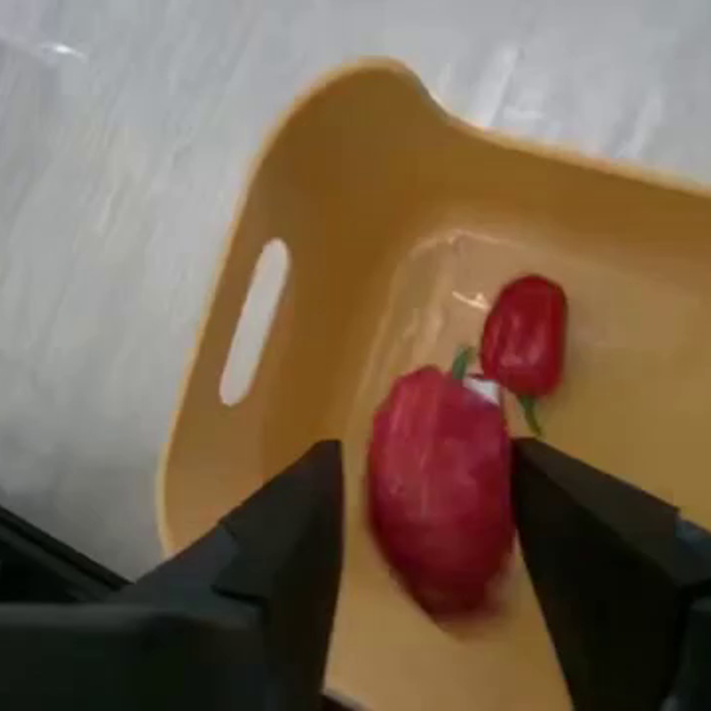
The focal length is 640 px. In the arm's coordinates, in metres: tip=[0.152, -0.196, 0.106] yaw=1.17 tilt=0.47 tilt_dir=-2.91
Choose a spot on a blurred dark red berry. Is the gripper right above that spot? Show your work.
Blurred dark red berry: at (441, 484)
Going straight down, the gripper lands at: (421, 472)
Error right in the picture ≈ 0.003 m
Error up in the picture ≈ -0.002 m
Picture right, in the arm's axes = (cos(yaw), sin(yaw)) = (cos(1.17), sin(1.17)) = (0.390, 0.921)
Picture up, in the arm's axes = (-sin(yaw), cos(yaw)) = (-0.921, 0.390)
Move = error right × picture right + error up × picture up = 0.003 × (0.390, 0.921) + (-0.002) × (-0.921, 0.390) = (0.003, 0.002) m
Target = tip + move = (0.152, -0.196) + (0.003, 0.002) = (0.155, -0.194) m
Distance to move = √(0.003² + 0.002²) = 0.004 m
Lined up (within 0.02 m)? 0.004 < 0.02, so yes
